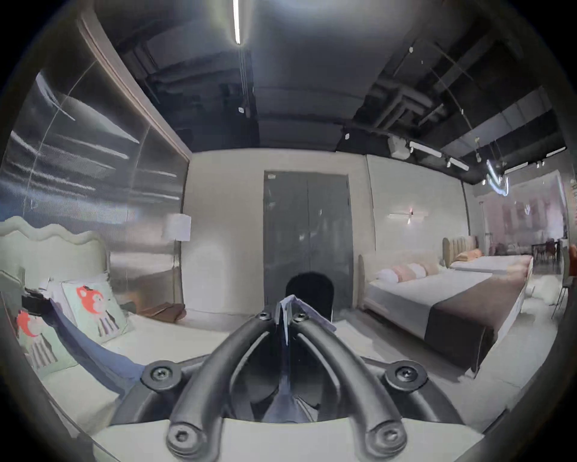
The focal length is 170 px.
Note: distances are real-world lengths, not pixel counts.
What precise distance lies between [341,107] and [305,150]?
3.722 feet

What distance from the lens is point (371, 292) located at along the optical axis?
224.6 centimetres

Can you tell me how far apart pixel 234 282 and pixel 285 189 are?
1655 mm

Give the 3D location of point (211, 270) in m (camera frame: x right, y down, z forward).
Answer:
(-1.182, 0.594, 2.420)

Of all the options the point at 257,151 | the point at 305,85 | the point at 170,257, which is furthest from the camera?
the point at 257,151

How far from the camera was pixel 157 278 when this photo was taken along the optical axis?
1753 millimetres

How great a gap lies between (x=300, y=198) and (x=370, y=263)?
4.983 ft

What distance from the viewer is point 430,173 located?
2979mm

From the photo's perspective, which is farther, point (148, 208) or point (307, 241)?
point (307, 241)

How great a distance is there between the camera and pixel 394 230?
108.39 inches

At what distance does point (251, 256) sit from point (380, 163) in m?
2.926

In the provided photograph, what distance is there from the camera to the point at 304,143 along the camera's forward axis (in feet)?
8.673

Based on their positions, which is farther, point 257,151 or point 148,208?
point 257,151

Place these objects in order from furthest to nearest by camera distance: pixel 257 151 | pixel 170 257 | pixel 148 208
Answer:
pixel 257 151 → pixel 170 257 → pixel 148 208

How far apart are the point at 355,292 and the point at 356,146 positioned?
273.6 cm

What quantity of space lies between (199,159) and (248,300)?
254.4 cm

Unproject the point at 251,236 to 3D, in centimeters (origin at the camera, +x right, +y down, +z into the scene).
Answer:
(-56.7, 6.6, 254.2)

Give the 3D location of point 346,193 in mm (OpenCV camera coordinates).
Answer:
(978, -658, 2762)

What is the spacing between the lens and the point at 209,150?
2.654 meters

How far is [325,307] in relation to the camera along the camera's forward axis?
59.99 inches

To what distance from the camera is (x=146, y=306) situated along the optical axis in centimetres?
144.6

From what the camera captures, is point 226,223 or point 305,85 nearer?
point 305,85

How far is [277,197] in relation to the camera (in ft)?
8.712
